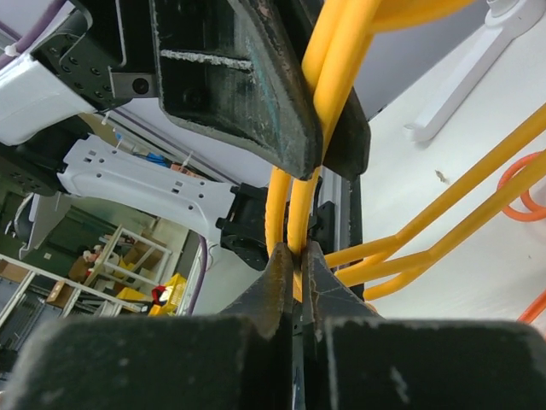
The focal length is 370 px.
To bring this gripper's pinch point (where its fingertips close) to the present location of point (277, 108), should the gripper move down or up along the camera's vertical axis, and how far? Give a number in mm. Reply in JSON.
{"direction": "up", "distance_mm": 42}

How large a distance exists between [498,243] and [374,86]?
0.42 m

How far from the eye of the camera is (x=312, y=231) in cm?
54.2

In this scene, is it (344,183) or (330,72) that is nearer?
(330,72)

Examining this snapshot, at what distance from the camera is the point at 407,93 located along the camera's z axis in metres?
0.54

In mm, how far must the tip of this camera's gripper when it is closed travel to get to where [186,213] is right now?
304

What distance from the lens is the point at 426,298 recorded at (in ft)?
1.09

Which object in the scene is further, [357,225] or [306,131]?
[357,225]

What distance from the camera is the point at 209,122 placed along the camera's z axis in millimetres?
129

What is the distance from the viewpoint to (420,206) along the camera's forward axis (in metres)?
0.40

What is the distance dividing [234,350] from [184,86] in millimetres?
121

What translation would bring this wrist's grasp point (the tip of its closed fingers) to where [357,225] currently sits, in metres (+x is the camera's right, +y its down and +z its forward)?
(0.102, 0.010, 0.332)

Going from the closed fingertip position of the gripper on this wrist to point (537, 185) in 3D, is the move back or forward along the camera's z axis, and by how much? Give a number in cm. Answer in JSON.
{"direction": "forward", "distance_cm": 14.2}

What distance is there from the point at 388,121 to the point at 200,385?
564 millimetres

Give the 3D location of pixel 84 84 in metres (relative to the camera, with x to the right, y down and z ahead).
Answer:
(-0.130, -0.084, 0.267)

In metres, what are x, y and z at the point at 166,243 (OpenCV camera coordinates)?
(-1.364, 0.504, 4.911)

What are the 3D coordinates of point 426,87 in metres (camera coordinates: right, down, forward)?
(0.218, -0.166, 0.504)

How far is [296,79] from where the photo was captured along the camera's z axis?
89 mm

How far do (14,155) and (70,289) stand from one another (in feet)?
12.05

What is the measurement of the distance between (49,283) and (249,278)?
360.5cm

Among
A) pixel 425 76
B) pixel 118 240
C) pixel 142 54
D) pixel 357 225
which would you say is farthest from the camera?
pixel 118 240

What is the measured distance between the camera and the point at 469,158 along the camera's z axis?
0.37 m

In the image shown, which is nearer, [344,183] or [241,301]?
[241,301]

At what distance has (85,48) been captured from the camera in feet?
0.75

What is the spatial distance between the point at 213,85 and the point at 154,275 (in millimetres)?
4914

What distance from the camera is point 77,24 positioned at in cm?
23.6

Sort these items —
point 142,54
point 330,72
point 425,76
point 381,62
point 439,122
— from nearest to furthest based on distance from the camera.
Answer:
1. point 330,72
2. point 142,54
3. point 439,122
4. point 425,76
5. point 381,62
